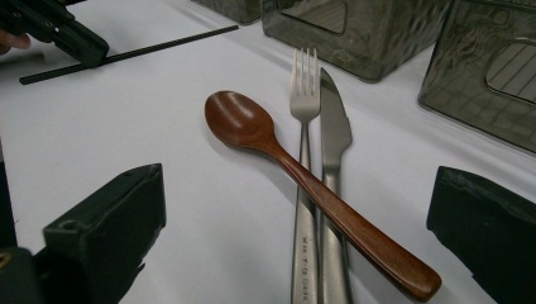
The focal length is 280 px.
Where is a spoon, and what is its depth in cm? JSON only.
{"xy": [239, 120], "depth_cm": 18.7}
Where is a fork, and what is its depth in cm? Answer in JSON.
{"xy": [306, 81], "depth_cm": 23.5}
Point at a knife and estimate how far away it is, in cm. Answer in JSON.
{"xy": [335, 131], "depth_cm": 19.0}
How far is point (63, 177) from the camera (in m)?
0.195
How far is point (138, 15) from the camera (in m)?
0.393
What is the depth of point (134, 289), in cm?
13.8
